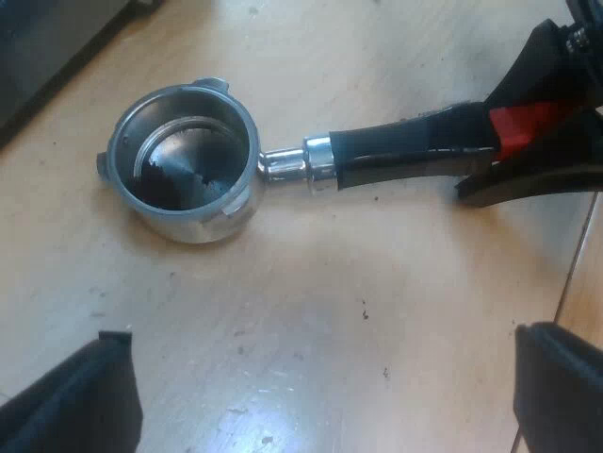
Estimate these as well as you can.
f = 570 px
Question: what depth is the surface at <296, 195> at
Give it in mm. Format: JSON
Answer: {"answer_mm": 274}

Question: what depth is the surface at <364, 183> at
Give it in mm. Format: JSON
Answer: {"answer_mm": 266}

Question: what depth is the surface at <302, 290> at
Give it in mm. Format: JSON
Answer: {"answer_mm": 255}

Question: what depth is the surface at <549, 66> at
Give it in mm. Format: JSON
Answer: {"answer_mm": 231}

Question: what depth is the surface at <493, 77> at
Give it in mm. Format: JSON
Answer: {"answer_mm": 336}

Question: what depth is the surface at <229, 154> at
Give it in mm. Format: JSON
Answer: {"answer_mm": 250}

